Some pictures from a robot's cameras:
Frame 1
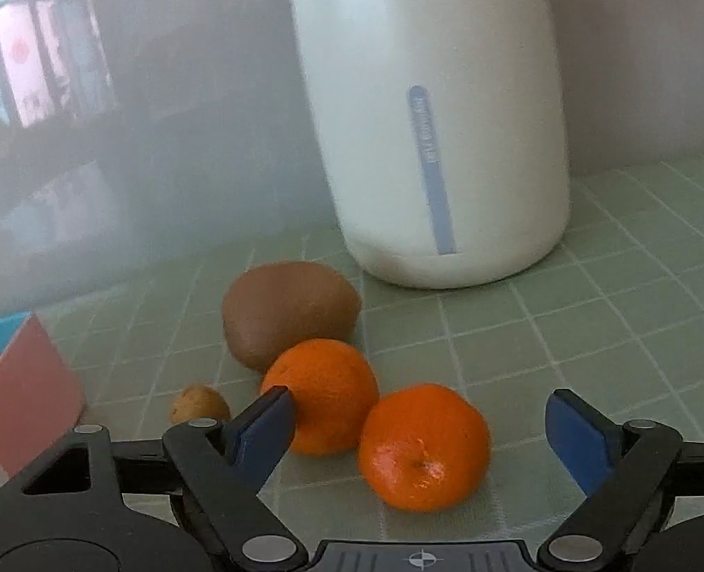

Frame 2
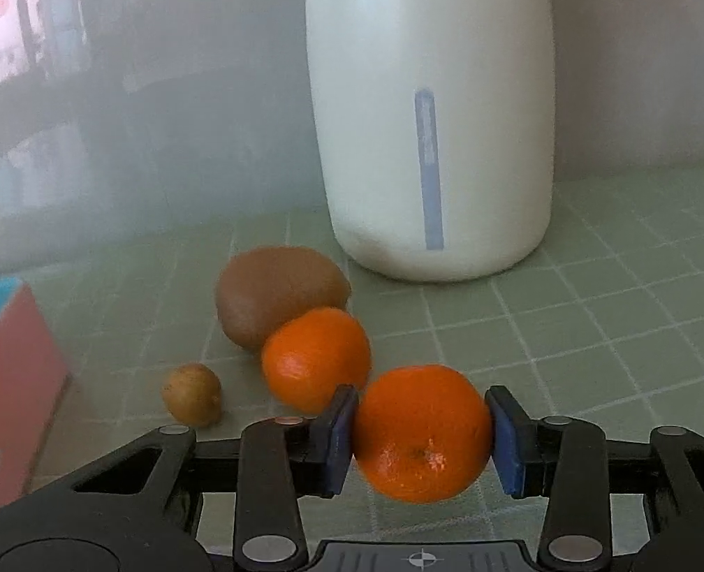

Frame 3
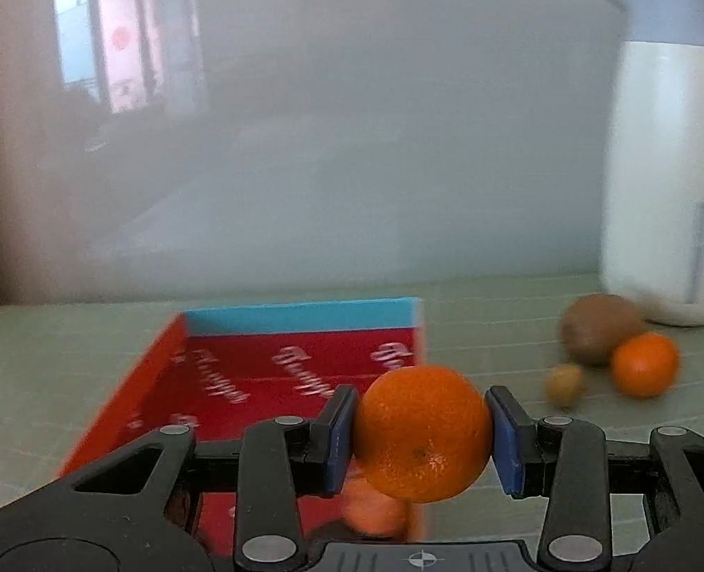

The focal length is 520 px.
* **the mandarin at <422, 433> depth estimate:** 12 centimetres
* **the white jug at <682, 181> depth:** 29 centimetres
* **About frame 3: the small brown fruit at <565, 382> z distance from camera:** 28 centimetres
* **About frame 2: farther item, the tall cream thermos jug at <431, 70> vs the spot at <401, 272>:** The spot at <401, 272>
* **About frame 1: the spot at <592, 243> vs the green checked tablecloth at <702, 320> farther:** The spot at <592, 243>
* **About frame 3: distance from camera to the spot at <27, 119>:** 50 centimetres
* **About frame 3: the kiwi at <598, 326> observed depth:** 30 centimetres
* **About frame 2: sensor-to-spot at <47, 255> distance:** 39 centimetres
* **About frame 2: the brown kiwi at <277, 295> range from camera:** 22 centimetres
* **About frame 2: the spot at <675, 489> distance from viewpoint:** 7 centimetres
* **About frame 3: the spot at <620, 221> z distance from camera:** 34 centimetres
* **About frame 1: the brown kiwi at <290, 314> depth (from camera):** 21 centimetres
